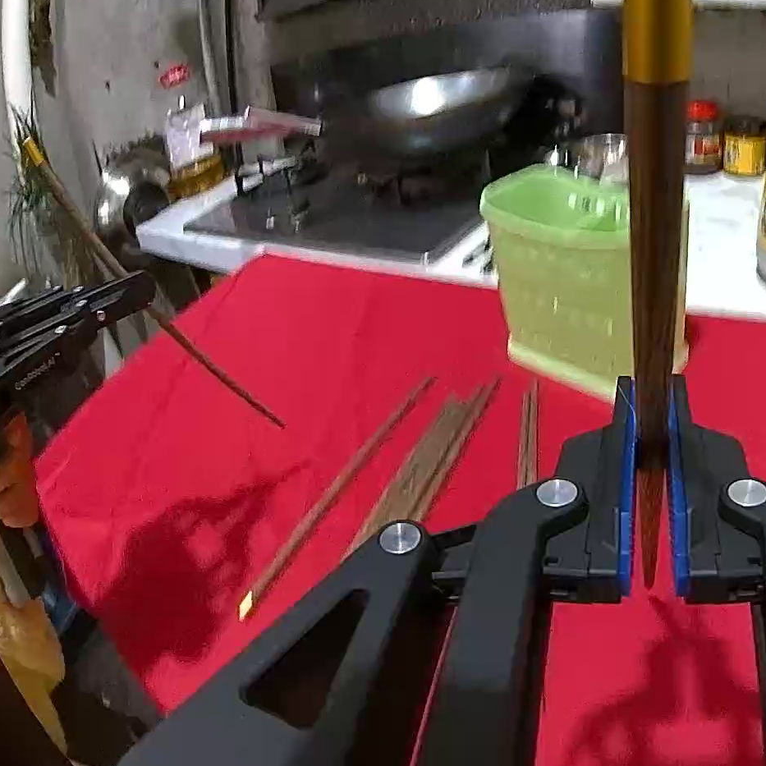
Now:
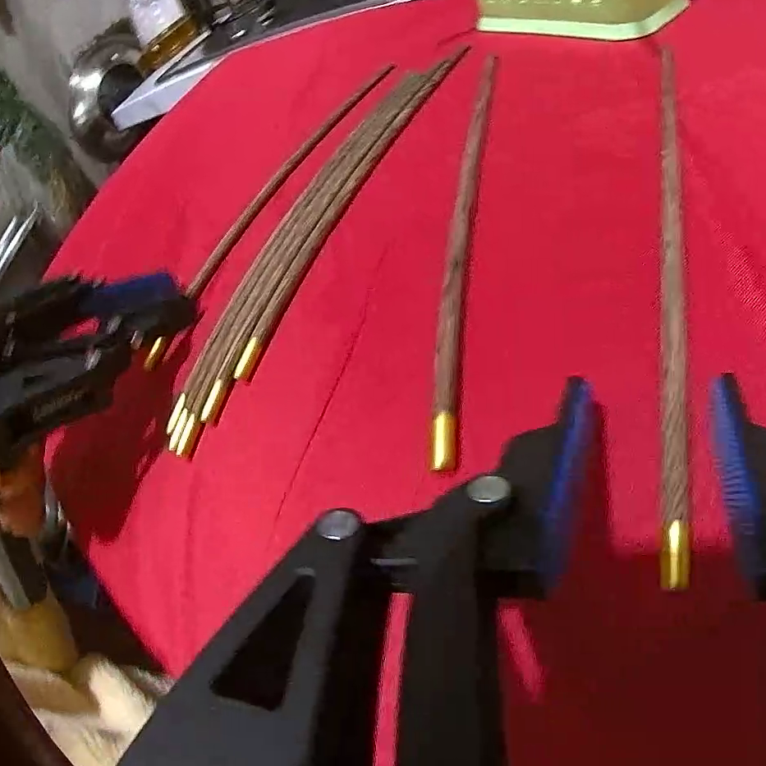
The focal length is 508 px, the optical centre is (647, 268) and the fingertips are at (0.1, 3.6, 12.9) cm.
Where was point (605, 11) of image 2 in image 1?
[619, 375]
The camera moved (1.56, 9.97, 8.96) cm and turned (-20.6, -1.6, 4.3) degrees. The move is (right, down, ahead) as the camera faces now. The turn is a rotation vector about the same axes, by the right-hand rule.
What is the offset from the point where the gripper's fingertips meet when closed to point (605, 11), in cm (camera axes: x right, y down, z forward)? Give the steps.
Match in image 1: (619, 375)
Lens distortion: too large to triangulate
Estimated depth ≈ 27.0 cm
Right of the camera ≈ -2.5 cm
Down from the camera ≈ -15.1 cm
Offset = (right, down, depth) − fingertips = (-2.5, -15.1, 27.0) − (0.1, 3.6, 12.9) = (-2.6, -18.7, 14.1) cm
Would closing now pinch that exact spot? no
